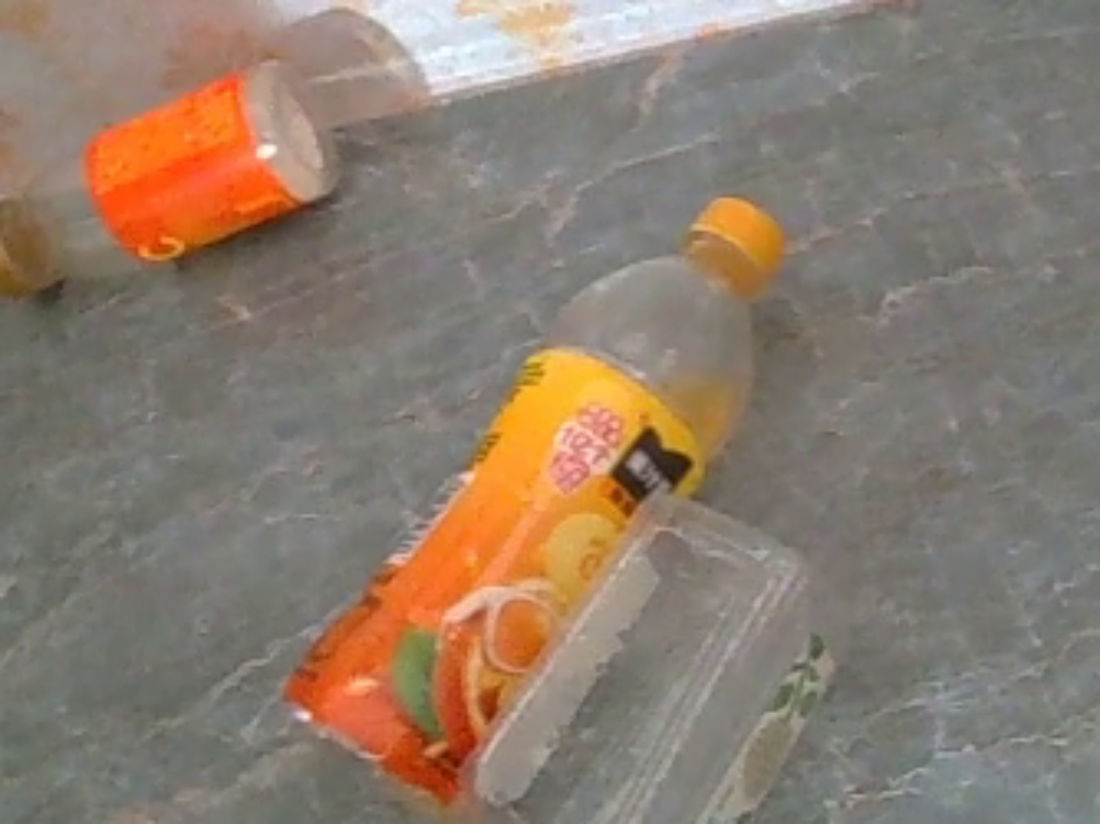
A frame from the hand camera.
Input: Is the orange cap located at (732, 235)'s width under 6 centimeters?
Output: yes
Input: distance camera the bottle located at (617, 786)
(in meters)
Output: approximately 0.303 meters
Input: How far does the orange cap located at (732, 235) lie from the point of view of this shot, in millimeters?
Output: approximately 402 millimeters
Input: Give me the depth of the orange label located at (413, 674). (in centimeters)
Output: approximately 32.6 centimeters
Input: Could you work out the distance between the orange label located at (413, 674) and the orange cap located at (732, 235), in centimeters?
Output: approximately 16.7 centimeters
